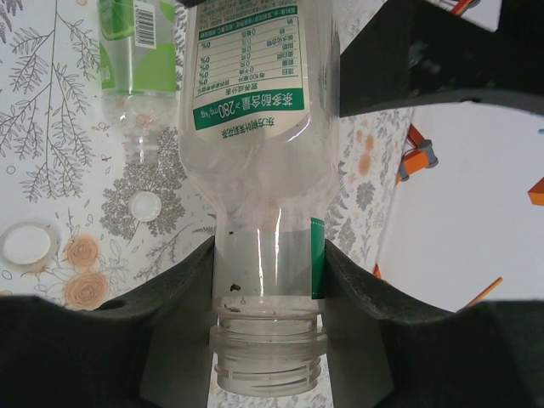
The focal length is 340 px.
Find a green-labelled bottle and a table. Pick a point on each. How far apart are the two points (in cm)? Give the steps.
Green-labelled bottle: at (137, 47), depth ≈ 26.9 cm
Table: at (51, 153), depth ≈ 28.9 cm
Gap across the image ≈ 11.8 cm
Depth gap = 28.9 - 26.9 = 2.0 cm
Distance = √(gap across the image² + depth gap²) = √(11.8² + 2.0²) = 12.0 cm
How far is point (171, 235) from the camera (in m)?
0.381
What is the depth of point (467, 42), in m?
0.147
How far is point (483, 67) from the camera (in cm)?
14.3
